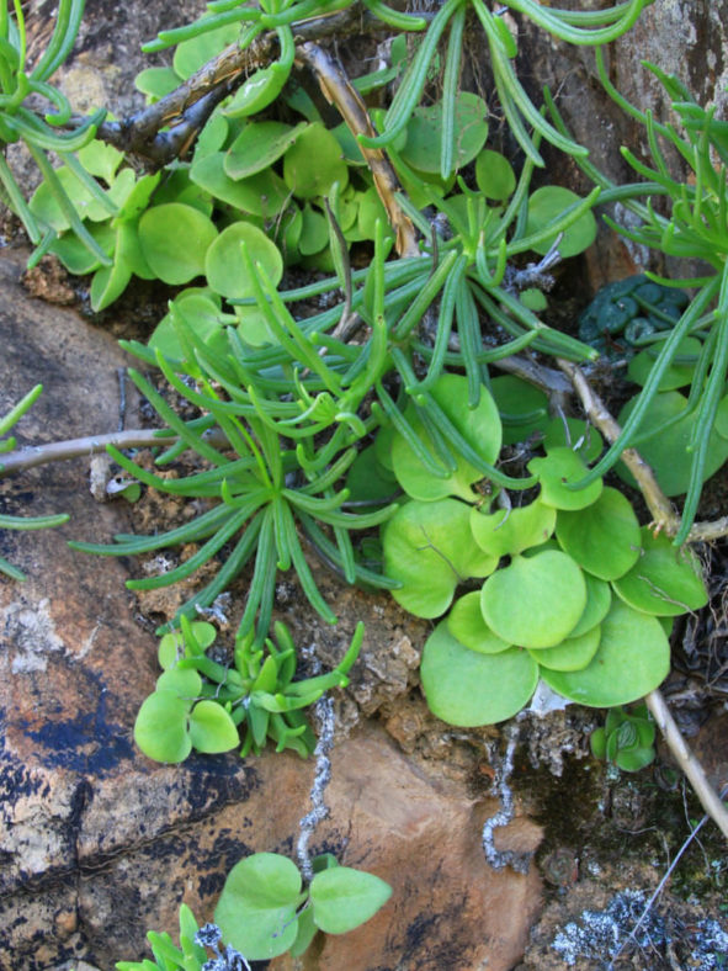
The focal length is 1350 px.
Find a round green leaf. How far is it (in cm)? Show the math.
Location: (467, 428)
Endpoints: (415, 498), (483, 388)
Size in pixels = √((483 - 415)² + (498 - 388)²) = 129 px
True size ≈ 3.6 cm
Depth = focal length · true size / size in pixels = 1350 · 3.6 / 129 = 37.7 cm
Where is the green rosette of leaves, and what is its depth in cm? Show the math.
Location: (537, 588)
Endpoints: (387, 568), (702, 605)
Size in pixels = √((702 - 387)² + (605 - 568)²) = 317 px
True size ≈ 8.9 cm
Depth = focal length · true size / size in pixels = 1350 · 8.9 / 317 = 37.9 cm
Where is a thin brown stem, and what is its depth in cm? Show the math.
Location: (360, 126)
Endpoints: (311, 42), (416, 254)
Size in pixels = √((416 - 311)² + (254 - 42)²) = 237 px
True size ≈ 7.2 cm
Depth = focal length · true size / size in pixels = 1350 · 7.2 / 237 = 41.0 cm
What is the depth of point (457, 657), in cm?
38.0
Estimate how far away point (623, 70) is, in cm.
43.9
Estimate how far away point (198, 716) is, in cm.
35.6
